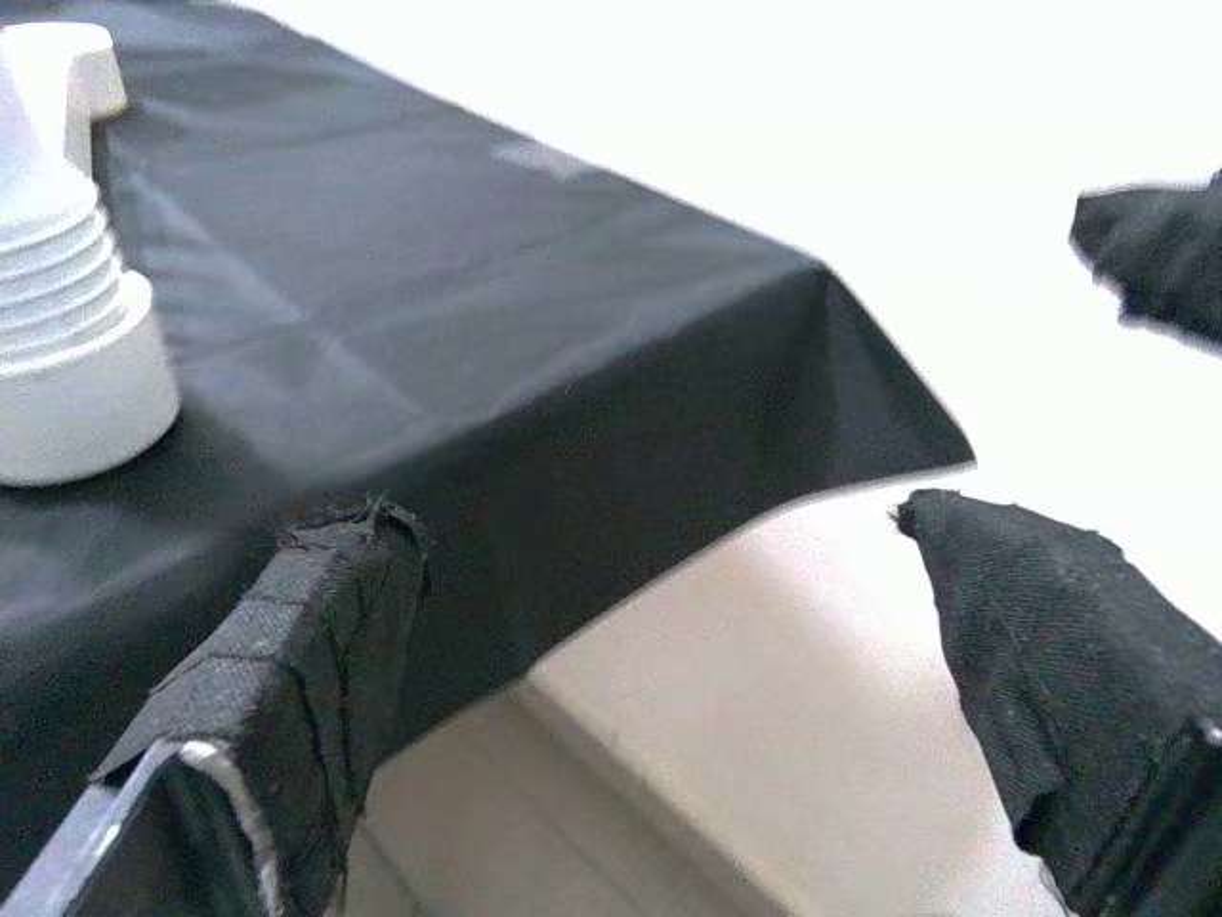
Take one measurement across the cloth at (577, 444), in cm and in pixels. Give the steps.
True size ~ 30.4 cm
Endpoints: (159, 444), (965, 444)
Size in pixels = 965 - 159 = 806 px
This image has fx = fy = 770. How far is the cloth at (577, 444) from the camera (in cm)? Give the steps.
Depth = focal length * true size / size in pixels = 770 * 30.4 / 806 = 29.0 cm
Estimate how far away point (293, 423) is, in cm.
23.5
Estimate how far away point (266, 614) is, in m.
0.071
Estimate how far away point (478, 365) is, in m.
0.262
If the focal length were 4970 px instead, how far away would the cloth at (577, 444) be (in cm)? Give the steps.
Depth = focal length * true size / size in pixels = 4970 * 30.4 / 806 = 187.5 cm
